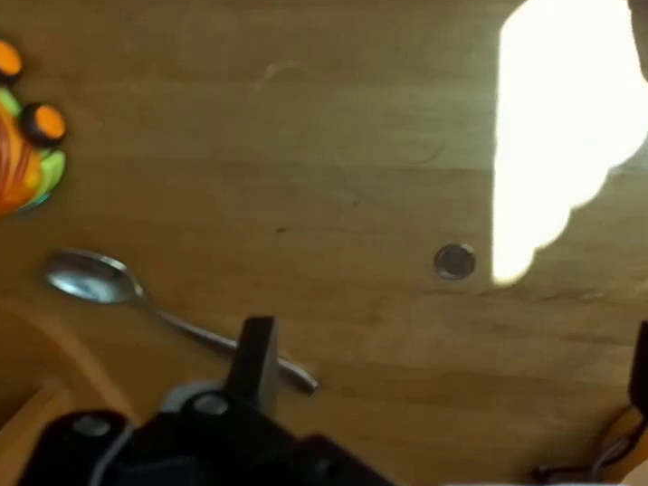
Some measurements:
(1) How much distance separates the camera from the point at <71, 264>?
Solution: 17.9 inches
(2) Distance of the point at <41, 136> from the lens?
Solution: 16.0 inches
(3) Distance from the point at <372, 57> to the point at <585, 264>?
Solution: 6.9 inches
